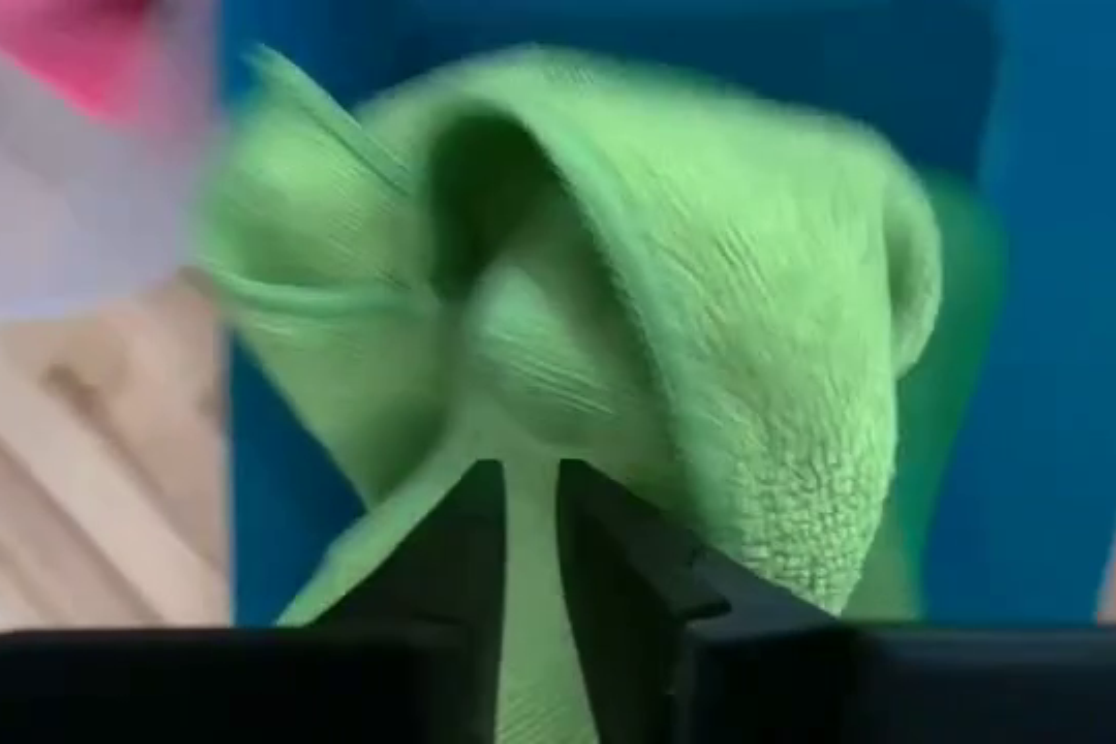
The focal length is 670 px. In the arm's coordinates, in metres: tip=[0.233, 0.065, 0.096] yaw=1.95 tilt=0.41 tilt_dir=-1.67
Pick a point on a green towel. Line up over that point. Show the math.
Green towel: pixel (581, 257)
Where the gripper would land: (548, 476)
Offset right in the picture ≈ 0.004 m
Offset up in the picture ≈ 0.037 m
Picture right, in the arm's axes = (cos(yaw), sin(yaw)) = (cos(1.95), sin(1.95)) = (-0.370, 0.929)
Picture up, in the arm's axes = (-sin(yaw), cos(yaw)) = (-0.929, -0.370)
Move = offset right * picture right + offset up * picture up = 0.004 * (-0.370, 0.929) + 0.037 * (-0.929, -0.370) = (-0.036, -0.010) m
Goal = tip + move = (0.233, 0.065) + (-0.036, -0.010) = (0.197, 0.055) m
Length of the move = sqrt((-0.036)^2 + (-0.010)^2) = 0.037 m
Lined up to begin with (within 0.02 m)? 0.037 >= 0.02, so no
